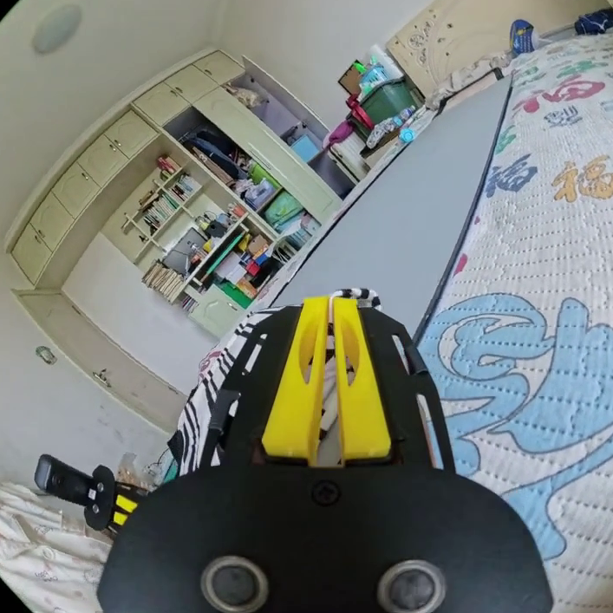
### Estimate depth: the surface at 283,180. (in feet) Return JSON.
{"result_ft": 11.1}

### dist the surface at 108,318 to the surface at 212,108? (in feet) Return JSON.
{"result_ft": 12.0}

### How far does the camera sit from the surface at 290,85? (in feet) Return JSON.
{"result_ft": 9.1}

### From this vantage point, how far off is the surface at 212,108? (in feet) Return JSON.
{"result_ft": 9.5}

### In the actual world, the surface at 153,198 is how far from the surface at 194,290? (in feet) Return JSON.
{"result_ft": 5.8}

